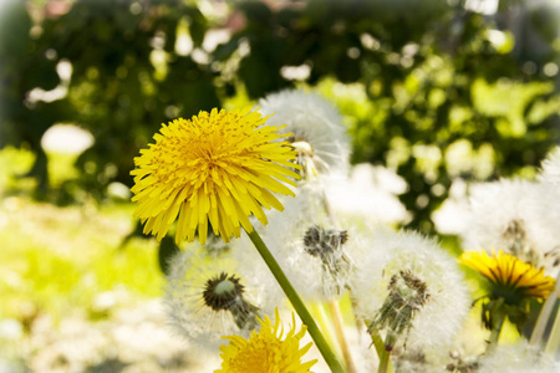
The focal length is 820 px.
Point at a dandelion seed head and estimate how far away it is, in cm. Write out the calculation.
Pixel: (420, 284)
Edge pixels: (360, 239), (459, 327)
Size in pixels = √((459 - 360)² + (327 - 239)²) = 132 px
True size ≈ 4.0 cm
Depth = focal length · true size / size in pixels = 820 · 4.0 / 132 = 24.8 cm
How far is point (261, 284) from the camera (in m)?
0.259
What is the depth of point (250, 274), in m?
0.258
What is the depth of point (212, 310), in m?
0.246
